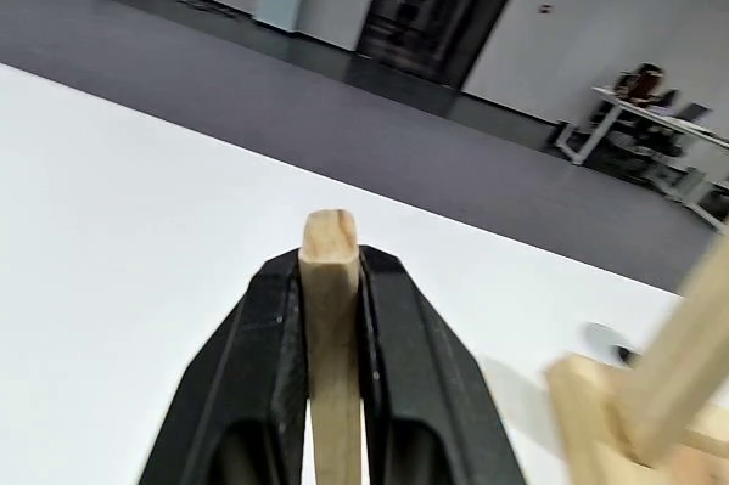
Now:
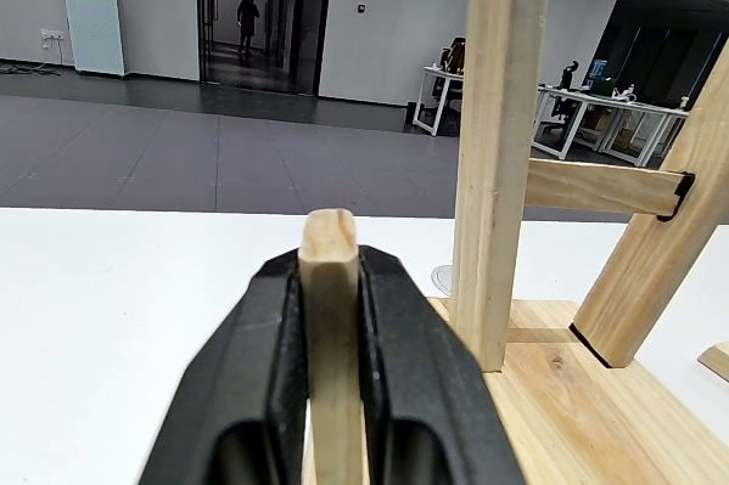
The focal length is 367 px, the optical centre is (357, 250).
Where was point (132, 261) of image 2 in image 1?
[282, 223]
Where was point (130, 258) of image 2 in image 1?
[281, 219]
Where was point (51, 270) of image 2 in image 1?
[219, 210]
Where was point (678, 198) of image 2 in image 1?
out of view
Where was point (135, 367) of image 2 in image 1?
hidden
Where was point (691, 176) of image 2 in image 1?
out of view
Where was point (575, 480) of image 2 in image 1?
out of view
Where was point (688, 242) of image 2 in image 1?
out of view
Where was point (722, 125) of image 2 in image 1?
out of view
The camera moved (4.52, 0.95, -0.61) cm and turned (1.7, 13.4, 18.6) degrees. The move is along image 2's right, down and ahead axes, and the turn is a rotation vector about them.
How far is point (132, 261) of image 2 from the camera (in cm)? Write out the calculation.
Match in image 1: (282, 223)
Lens distortion: small
Corrected for the turn = (282, 223) rotated by (-1.7, -13.4, -18.6) degrees = (184, 274)
Disparity in x = 184 - 132 = 52 px
Pixels from centre = 184 - 357 = -173 px
Depth = (focal length × move right - pixels from centre × move ahead) / disparity = (367 × 4.52 - (-173) × (-0.61)) / 52 = (1658.84 - 105.53) / 52 = 1553.31 / 52 = 29.9 cm
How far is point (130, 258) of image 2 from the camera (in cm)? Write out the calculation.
Match in image 1: (281, 219)
Lens distortion: small
Corrected for the turn = (281, 219) rotated by (-1.7, -13.4, -18.6) degrees = (182, 270)
Disparity in x = 182 - 130 = 52 px
Pixels from centre = 182 - 357 = -175 px
Depth = (focal length × move right - pixels from centre × move ahead) / disparity = (367 × 4.52 - (-175) × (-0.61)) / 52 = (1658.84 - 106.75) / 52 = 1552.09 / 52 = 29.8 cm
